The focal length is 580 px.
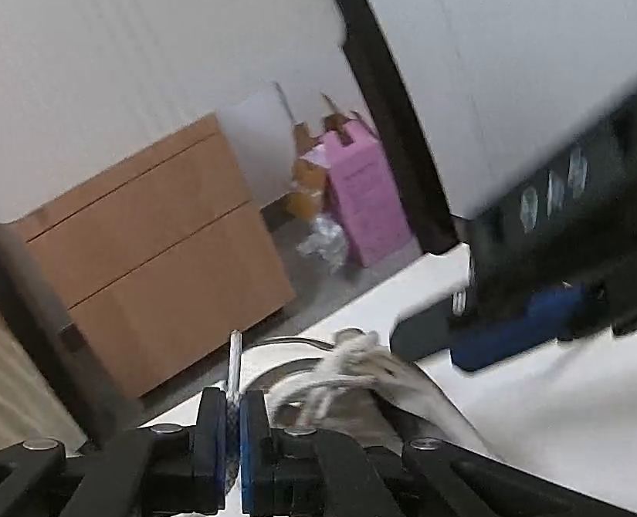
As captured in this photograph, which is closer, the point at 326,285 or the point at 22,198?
the point at 22,198

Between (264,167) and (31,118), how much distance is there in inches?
47.19

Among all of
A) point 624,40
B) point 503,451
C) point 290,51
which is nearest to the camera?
point 503,451

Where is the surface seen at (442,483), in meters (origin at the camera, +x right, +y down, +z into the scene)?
(0.019, 0.033, 0.081)

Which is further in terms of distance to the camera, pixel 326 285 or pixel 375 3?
pixel 326 285

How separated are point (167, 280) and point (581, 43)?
0.807m

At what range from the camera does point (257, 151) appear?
153.4 cm

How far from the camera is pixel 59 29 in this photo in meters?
0.351

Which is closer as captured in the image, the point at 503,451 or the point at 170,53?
the point at 503,451

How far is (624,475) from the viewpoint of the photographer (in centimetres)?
24.3

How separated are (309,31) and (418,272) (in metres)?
0.209

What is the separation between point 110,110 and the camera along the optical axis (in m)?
0.378

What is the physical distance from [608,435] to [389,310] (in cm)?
20.6

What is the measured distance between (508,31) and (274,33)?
1.586ft

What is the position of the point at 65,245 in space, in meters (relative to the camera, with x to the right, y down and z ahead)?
(-0.438, -0.023, 0.938)

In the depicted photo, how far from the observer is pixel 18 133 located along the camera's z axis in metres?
0.355

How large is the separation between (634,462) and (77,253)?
922 mm

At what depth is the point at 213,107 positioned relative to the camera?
0.407 m

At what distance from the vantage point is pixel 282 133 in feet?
5.081

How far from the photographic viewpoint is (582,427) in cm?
27.9

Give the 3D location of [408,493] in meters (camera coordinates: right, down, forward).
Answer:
(0.015, 0.037, 0.087)

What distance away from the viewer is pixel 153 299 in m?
1.048

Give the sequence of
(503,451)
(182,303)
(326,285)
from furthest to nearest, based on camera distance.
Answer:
(326,285), (182,303), (503,451)
